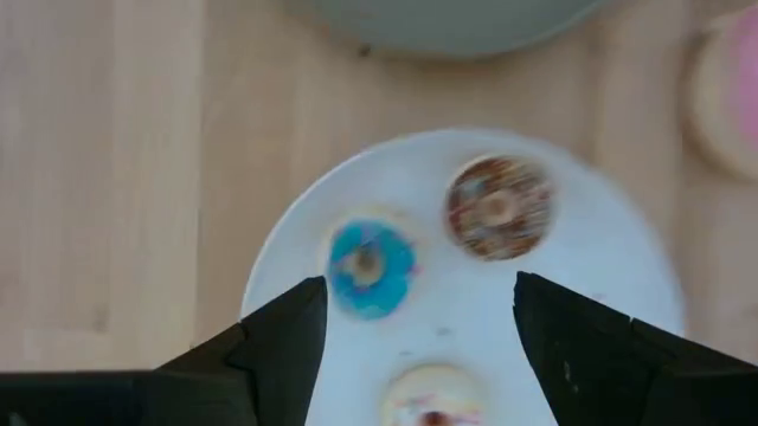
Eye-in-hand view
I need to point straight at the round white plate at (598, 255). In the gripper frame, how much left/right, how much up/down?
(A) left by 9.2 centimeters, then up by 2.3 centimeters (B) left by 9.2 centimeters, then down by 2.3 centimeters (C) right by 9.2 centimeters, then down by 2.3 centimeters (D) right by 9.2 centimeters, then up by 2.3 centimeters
C
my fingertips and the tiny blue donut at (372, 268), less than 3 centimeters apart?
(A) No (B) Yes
A
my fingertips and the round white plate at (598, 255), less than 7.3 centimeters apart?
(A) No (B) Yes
A
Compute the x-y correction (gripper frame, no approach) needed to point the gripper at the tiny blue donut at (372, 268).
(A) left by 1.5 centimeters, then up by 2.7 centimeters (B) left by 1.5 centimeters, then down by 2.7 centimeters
B
